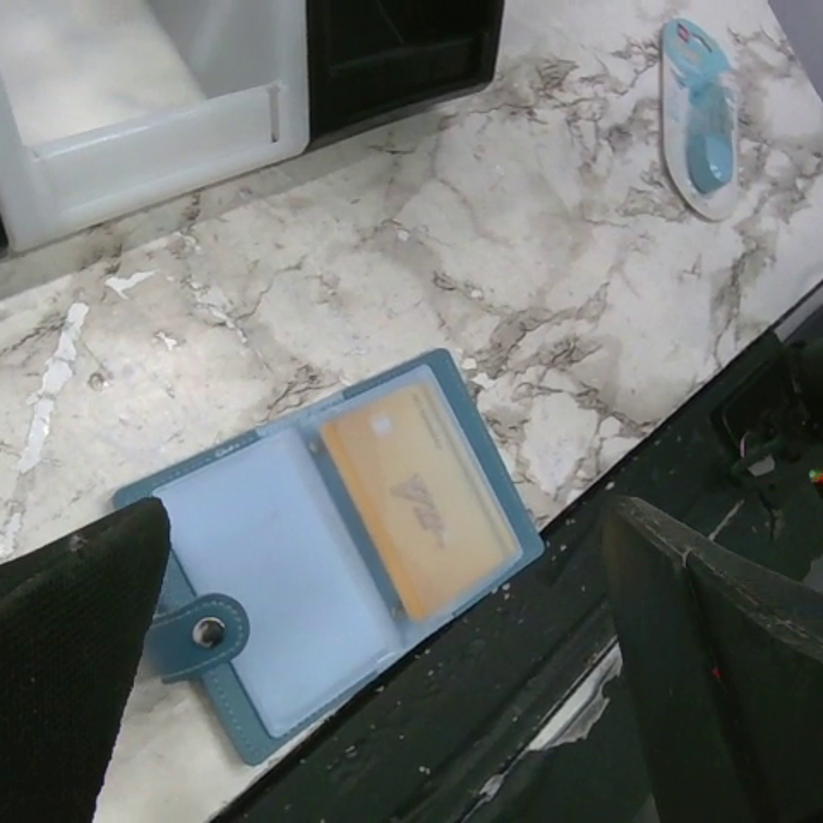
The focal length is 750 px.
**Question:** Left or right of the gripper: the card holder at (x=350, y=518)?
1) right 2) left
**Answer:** 2

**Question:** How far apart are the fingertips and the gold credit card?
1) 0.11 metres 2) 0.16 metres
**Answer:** 2

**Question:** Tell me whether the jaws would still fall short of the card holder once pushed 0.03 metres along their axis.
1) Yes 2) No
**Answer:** 1

